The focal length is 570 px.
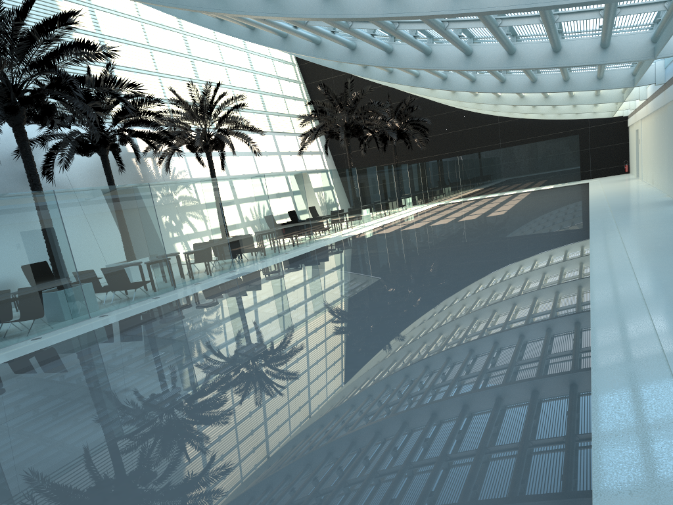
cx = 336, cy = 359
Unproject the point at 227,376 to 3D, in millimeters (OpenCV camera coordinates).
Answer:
(-1214, 192, 6359)

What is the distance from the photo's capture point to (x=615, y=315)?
6.14 m

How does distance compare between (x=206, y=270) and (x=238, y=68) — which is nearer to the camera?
(x=206, y=270)

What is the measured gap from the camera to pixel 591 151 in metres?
34.4

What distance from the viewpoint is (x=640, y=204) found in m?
16.3

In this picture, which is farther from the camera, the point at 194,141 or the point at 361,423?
the point at 194,141

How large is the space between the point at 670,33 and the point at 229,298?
362 inches

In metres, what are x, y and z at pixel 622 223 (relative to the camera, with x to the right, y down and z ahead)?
(6.43, -3.04, 12.90)

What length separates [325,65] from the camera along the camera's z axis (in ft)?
67.2

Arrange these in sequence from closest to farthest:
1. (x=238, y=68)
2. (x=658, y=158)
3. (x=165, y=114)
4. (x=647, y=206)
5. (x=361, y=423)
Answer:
(x=361, y=423), (x=647, y=206), (x=658, y=158), (x=165, y=114), (x=238, y=68)

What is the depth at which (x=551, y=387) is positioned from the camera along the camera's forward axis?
454 centimetres

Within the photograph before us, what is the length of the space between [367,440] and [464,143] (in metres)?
36.8

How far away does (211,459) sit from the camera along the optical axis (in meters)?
4.28

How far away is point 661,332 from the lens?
17.3 feet

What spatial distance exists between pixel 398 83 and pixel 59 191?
505 inches

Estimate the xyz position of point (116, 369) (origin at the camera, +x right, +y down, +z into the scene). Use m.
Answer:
(-2.89, 0.14, 7.51)

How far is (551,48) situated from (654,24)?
1.99 metres

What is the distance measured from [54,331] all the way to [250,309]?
4146 mm

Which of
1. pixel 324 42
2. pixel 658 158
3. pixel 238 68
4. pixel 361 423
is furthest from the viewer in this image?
pixel 238 68

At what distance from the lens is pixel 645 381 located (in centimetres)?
432

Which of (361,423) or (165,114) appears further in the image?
(165,114)

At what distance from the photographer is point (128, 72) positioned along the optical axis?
23968 millimetres

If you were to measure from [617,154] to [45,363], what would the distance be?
35.2 metres
